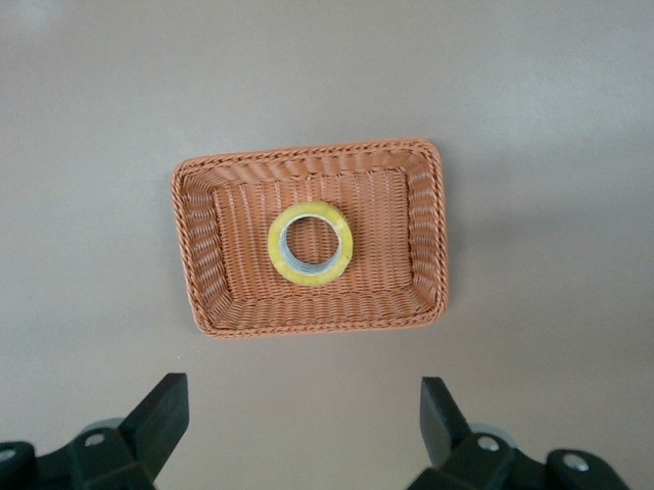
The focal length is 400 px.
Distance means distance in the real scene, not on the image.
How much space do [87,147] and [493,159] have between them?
57.3 centimetres

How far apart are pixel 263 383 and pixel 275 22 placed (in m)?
0.522

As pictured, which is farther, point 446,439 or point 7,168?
point 7,168

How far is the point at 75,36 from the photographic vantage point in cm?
53.4

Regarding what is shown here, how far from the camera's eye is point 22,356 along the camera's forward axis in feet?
2.054

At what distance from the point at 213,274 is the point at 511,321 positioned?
44.3cm

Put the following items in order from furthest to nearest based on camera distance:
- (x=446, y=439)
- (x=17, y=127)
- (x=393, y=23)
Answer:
(x=17, y=127) → (x=393, y=23) → (x=446, y=439)

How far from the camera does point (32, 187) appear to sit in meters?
0.575

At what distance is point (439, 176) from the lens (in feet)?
1.616

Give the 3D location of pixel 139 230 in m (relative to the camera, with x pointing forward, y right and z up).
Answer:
(0.582, -0.281, 0.028)

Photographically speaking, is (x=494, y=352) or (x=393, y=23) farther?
(x=494, y=352)

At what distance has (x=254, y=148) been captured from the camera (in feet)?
1.819

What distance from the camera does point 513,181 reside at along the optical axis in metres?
0.550

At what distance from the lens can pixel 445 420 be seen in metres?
0.118

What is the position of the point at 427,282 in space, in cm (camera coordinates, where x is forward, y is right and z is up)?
(54.5, 13.4, -4.5)

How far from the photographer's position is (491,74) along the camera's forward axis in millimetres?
525

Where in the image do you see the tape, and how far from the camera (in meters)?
(311, 245), 0.575 meters

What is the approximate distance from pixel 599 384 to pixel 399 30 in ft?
1.957
